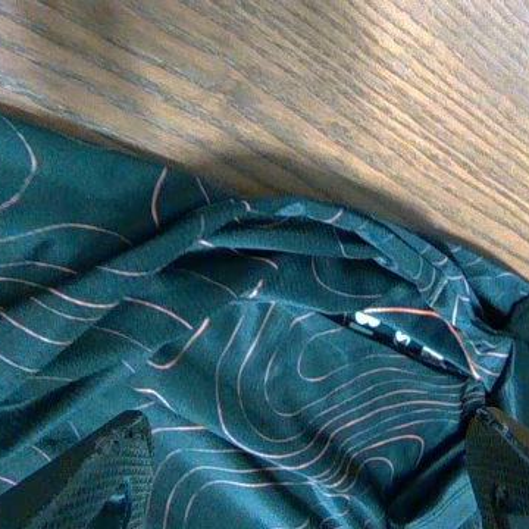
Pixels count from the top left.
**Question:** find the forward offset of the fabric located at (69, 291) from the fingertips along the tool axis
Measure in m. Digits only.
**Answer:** 0.07

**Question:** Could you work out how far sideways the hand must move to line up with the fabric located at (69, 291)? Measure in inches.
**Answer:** left 3

